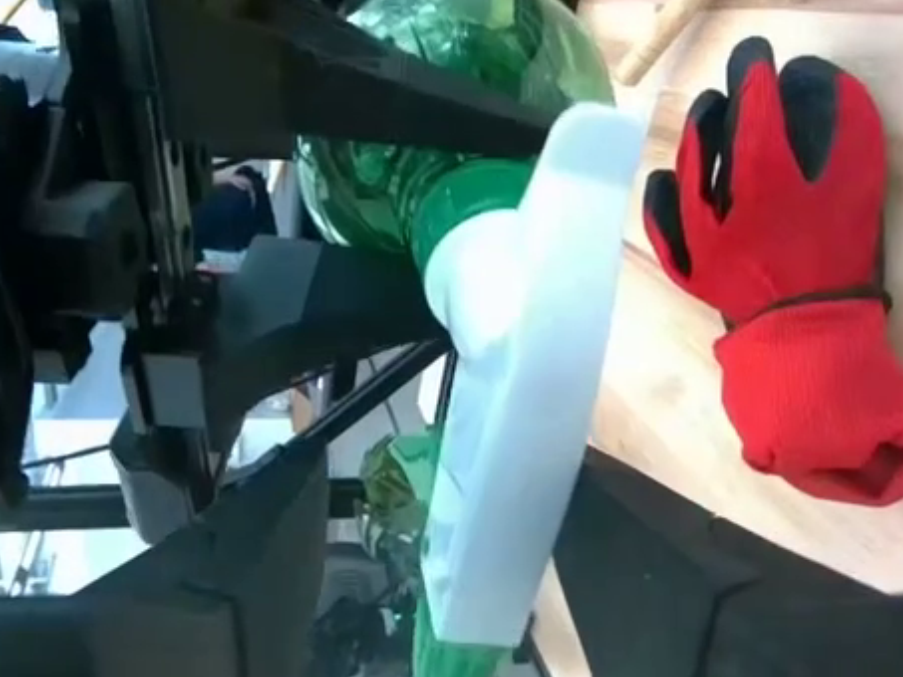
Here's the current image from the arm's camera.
left-right and up-down from the gripper axis to the red glove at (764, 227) ... Right: 14 cm, up: 1 cm
Wrist image vertical direction from the gripper's centerline for the wooden handle ... Up
the wooden handle lateral displacement relative to the gripper ... Right: 14 cm
camera range to the wooden handle ... 37 cm
camera-to-red glove distance ... 26 cm
